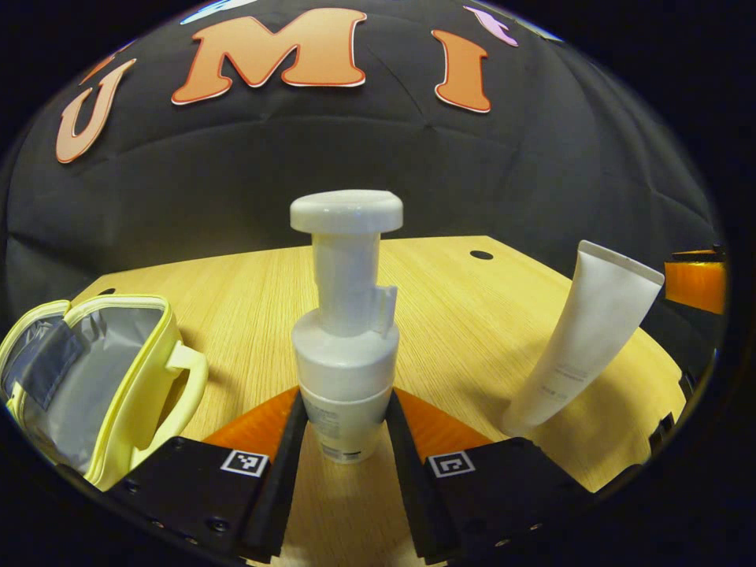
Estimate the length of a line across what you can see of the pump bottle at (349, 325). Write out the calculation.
Physical size: about 4.4 cm
Edge pixels: (293, 327), (396, 325)
Size in pixels = sqrt((396 - 293)^2 + (327 - 325)^2) = 103 px
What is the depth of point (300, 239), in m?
0.52
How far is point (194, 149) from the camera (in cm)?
36.3
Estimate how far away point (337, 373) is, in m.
0.09
